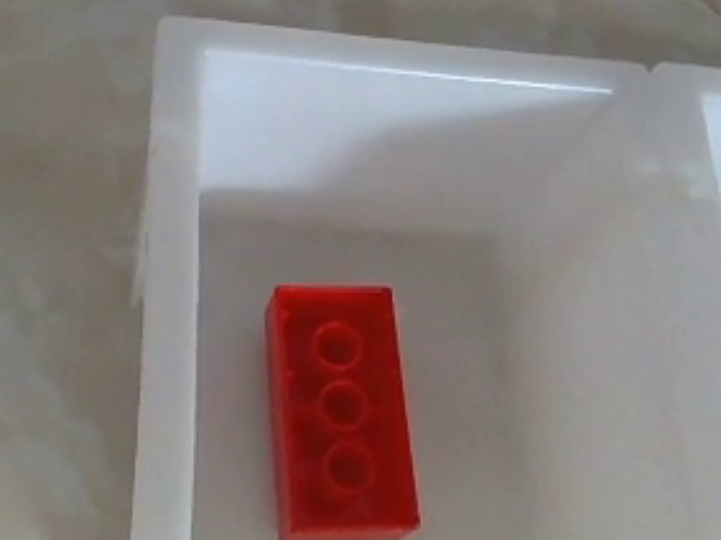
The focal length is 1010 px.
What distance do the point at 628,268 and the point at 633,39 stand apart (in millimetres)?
156

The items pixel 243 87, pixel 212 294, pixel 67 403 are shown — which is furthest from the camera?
pixel 212 294

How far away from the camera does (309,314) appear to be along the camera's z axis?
262mm

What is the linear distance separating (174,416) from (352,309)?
0.09m

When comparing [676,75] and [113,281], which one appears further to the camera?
[113,281]

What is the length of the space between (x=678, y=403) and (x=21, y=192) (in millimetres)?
184

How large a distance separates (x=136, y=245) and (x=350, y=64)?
0.289 ft

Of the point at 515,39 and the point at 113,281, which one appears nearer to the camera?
the point at 113,281

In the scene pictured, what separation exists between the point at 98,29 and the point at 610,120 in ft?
0.53

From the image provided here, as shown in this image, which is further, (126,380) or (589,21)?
(589,21)

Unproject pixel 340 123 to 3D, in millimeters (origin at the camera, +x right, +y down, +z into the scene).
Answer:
(-5, -37, 253)

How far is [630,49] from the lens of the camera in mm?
366

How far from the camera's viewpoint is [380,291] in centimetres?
26.8

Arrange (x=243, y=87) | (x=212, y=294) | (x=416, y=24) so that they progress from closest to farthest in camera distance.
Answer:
(x=243, y=87) < (x=212, y=294) < (x=416, y=24)

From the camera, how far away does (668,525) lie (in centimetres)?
21.6

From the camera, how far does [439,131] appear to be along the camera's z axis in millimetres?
258

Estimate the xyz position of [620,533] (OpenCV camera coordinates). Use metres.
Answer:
(0.059, 0.060, 0.236)

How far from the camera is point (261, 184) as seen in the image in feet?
0.91

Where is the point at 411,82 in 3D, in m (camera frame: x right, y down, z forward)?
(0.012, -0.044, 0.240)

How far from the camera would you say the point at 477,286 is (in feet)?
1.00

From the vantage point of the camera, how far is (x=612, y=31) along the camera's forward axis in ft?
1.21

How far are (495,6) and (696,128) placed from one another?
0.426 ft

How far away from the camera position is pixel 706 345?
0.734 ft
